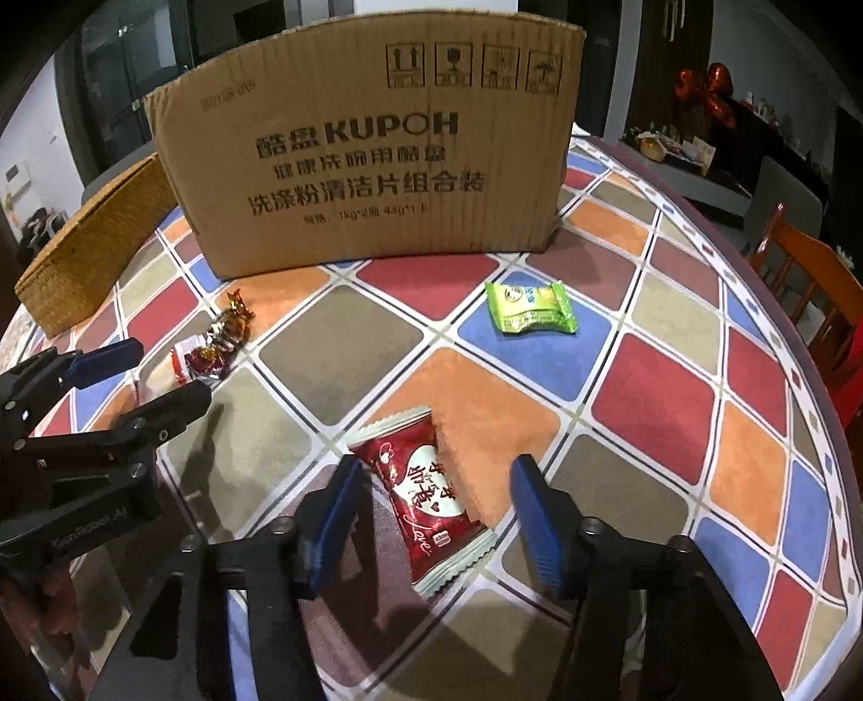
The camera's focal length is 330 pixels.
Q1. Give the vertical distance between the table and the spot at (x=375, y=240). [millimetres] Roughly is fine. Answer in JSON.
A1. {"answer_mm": 16}

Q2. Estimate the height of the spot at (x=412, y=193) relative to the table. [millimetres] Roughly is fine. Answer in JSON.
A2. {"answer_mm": 47}

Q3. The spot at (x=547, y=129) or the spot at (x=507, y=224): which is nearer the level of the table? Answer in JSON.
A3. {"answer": "spot at (x=507, y=224)"}

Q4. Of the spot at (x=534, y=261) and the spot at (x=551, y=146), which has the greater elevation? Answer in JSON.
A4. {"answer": "spot at (x=551, y=146)"}

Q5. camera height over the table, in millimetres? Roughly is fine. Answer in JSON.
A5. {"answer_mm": 126}

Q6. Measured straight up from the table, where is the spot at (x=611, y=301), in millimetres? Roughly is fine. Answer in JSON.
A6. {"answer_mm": 0}

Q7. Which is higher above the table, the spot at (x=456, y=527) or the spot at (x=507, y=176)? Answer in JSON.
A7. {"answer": "spot at (x=507, y=176)"}

